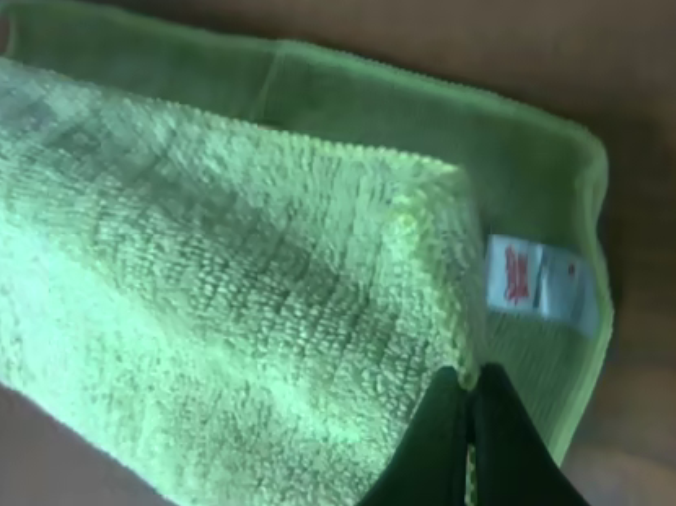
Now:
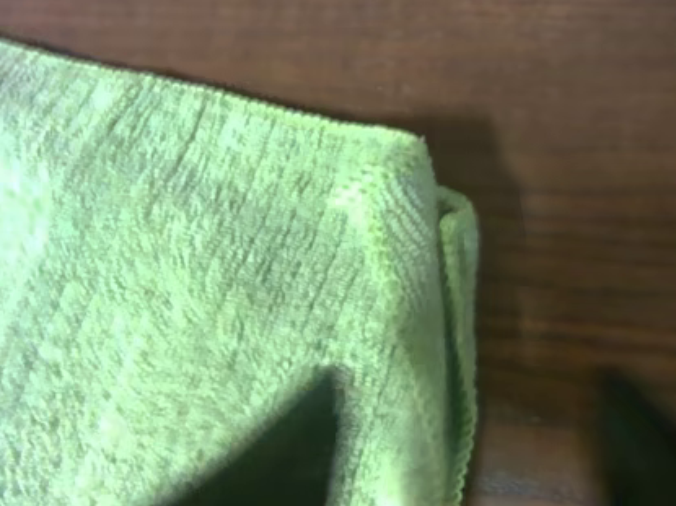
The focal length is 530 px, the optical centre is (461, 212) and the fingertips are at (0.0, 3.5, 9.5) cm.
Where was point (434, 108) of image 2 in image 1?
[596, 79]
